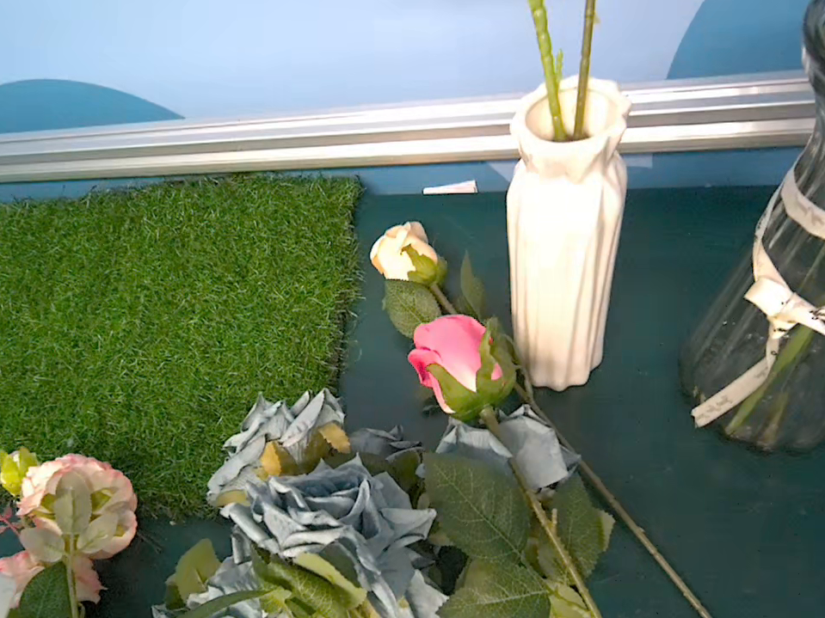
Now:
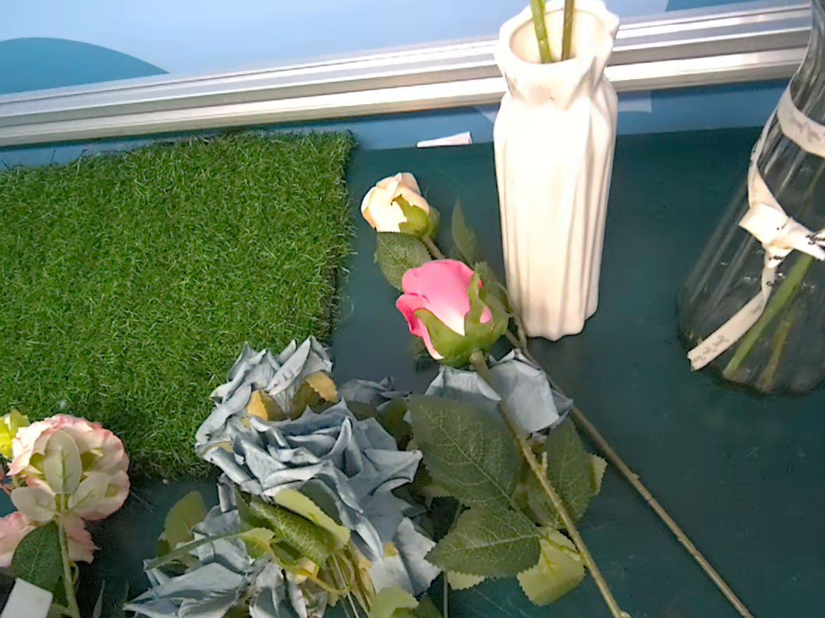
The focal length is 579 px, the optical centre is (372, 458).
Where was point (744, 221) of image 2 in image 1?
[749, 293]
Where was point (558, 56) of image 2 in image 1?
[571, 131]
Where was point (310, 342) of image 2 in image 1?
[324, 394]
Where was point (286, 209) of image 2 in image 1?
[294, 252]
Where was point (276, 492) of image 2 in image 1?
[296, 553]
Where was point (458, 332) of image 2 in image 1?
[469, 388]
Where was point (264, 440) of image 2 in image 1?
[283, 501]
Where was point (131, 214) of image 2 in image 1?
[140, 252]
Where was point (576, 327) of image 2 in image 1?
[582, 378]
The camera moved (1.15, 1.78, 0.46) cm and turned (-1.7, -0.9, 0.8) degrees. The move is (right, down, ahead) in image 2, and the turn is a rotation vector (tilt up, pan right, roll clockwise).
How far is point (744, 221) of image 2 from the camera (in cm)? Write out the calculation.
Match in image 1: (749, 293)
Lens distortion: small, but non-square pixels can throw off triangulation
Depth ≈ 26.0 cm
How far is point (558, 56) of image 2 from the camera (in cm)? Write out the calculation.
Match in image 1: (571, 131)
Lens distortion: small, but non-square pixels can throw off triangulation
Depth ≈ 26.8 cm
